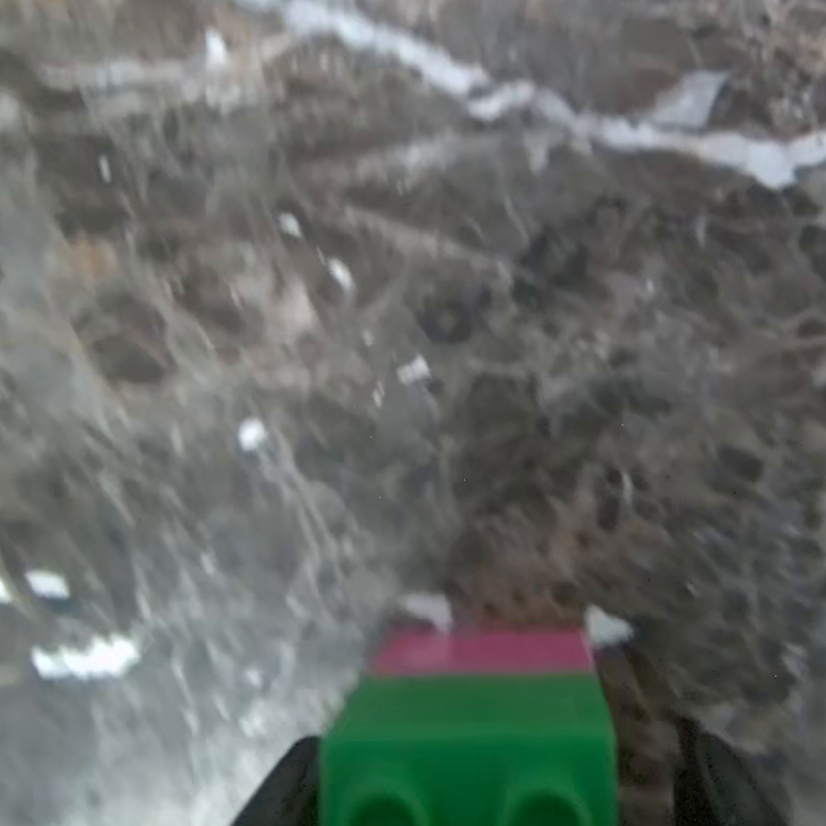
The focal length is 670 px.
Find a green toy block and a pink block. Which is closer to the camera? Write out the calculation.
Green toy block: at (465, 812), depth ≈ 6.8 cm
Pink block: at (564, 650), depth ≈ 10.1 cm
Depths: 6.8 < 10.1
Closer to the camera: green toy block
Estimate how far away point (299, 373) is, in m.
0.11
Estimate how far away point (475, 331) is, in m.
0.11
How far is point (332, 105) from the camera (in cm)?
11.8
